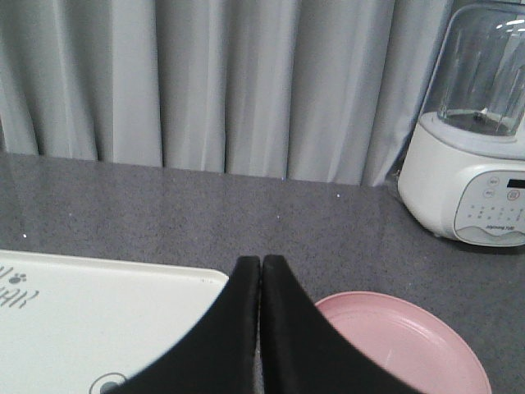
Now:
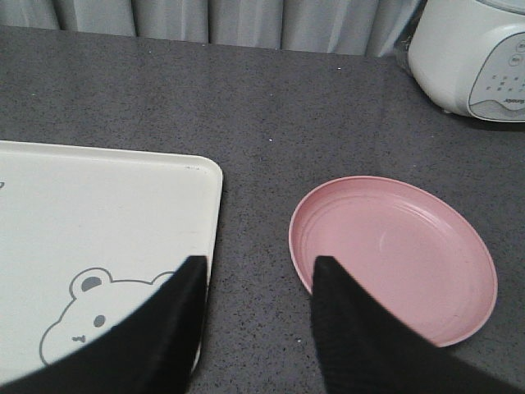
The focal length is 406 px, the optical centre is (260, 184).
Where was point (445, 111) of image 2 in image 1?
[435, 235]
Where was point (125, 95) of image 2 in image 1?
[150, 216]
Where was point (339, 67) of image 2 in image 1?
[338, 194]
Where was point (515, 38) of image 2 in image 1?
[485, 175]
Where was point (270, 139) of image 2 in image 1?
hidden
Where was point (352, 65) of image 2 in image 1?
[349, 193]
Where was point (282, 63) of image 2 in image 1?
[288, 190]
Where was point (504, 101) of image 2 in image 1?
[485, 227]
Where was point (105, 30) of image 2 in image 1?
[136, 162]
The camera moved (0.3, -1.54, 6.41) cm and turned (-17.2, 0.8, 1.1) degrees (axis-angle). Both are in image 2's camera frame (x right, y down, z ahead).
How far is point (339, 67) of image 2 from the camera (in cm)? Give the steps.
Same point in image 1: (338, 194)
Lens distortion: small
Corrected for the turn = (338, 194) rotated by (17.2, -0.8, -1.1) degrees = (334, 68)
Parallax in x = 334 - 339 = -5 px, too small to triangulate
Depth by eye: about 70.3 cm
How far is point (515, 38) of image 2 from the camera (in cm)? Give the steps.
Same point in image 1: (485, 175)
Lens distortion: small
Corrected for the turn = (485, 175) rotated by (17.2, -0.8, -1.1) degrees = (488, 44)
Parallax in x = 488 - 515 = -27 px
Pixels from centre = 488 - 260 = 228 px
Depth = (focal length * move right - pixels from centre * move ahead) / parallax = (406 * 0.3 - 228 * 6.41) / (-27) = (121.8 - 1461.48) / (-27) = -1339.68 / (-27) = 49.6 cm
